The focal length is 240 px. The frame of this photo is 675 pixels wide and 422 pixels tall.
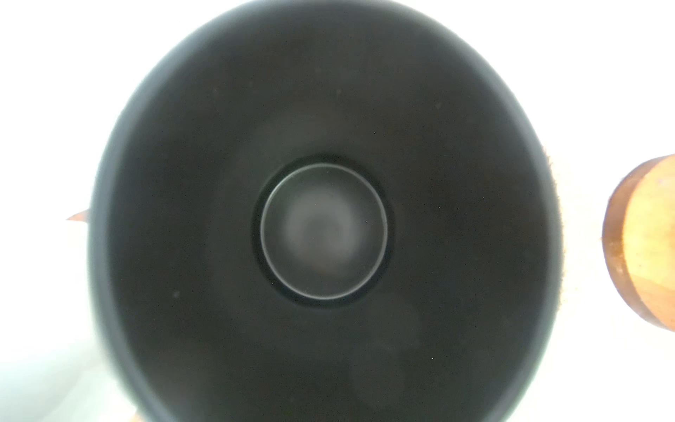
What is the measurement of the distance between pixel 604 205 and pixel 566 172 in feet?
0.10

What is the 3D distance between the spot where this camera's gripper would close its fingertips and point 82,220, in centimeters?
15.2

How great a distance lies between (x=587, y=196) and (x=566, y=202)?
0.01 metres

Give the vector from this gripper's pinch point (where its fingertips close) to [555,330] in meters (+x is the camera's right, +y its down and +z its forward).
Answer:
(0.139, 0.015, 0.052)

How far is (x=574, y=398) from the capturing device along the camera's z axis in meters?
0.14

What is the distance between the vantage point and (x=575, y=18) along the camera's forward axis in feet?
0.51

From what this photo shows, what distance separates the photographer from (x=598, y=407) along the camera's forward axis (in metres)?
0.15

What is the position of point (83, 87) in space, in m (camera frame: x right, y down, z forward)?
(-0.144, -0.070, 0.136)

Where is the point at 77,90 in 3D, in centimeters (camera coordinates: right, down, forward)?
(-14.7, -6.8, 13.6)

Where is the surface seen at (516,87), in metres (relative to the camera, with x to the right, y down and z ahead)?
(0.117, -0.077, 0.150)

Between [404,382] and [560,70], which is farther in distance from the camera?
[560,70]

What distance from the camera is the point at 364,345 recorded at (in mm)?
77

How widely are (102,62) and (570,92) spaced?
0.29 meters

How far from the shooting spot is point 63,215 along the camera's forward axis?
133 mm

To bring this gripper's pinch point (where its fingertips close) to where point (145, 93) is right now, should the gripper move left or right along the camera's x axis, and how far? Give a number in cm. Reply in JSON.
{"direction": "left", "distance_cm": 3.2}

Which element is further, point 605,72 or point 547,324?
point 605,72

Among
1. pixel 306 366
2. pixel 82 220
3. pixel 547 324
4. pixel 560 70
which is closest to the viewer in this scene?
pixel 547 324

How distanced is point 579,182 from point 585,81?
6.2 cm

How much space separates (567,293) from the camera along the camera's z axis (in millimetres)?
147

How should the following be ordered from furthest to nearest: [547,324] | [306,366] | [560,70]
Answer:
[560,70], [306,366], [547,324]

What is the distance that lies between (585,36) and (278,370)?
0.820 feet

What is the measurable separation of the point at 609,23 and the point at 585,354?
0.20m

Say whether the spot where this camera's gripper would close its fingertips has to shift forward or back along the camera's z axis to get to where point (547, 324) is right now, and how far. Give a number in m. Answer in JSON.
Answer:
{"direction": "back", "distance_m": 0.055}

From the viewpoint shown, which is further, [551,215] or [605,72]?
[605,72]

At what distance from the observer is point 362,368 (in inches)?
2.68

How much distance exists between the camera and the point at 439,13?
0.15m

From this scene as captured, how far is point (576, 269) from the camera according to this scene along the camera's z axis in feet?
0.48
